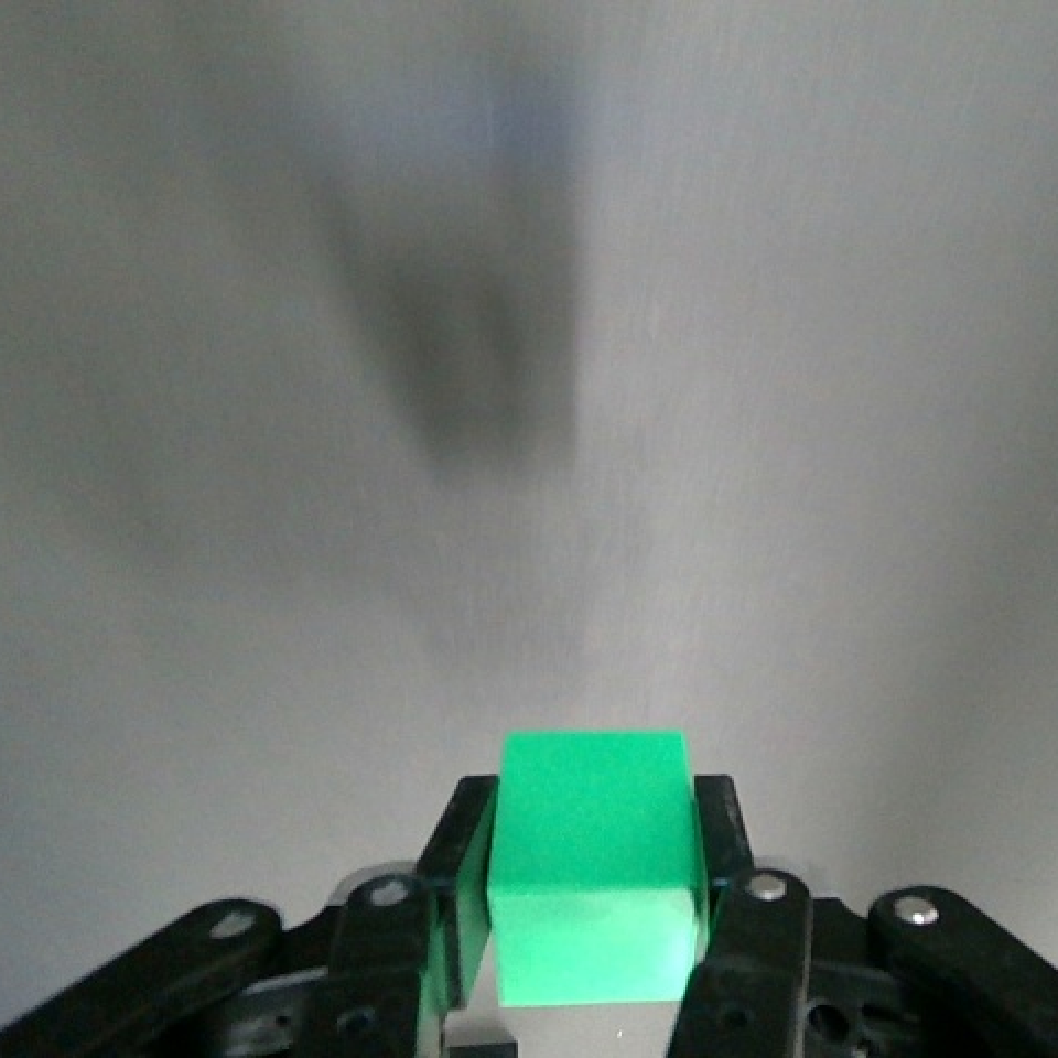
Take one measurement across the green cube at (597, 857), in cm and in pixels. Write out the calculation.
Physical size: about 4.6 cm
Edges: (597, 732), (597, 1003)
Size in pixels = 1003 - 732 = 271 px
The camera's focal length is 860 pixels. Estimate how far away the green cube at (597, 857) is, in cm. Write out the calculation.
Depth = focal length * physical size / size in pixels = 860 * 4.6 / 271 = 14.6 cm
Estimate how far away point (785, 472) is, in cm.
22.5
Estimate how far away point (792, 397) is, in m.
0.21
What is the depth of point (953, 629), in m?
0.27
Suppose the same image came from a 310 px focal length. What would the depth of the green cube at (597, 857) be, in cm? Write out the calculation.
Depth = focal length * physical size / size in pixels = 310 * 4.6 / 271 = 5.3 cm
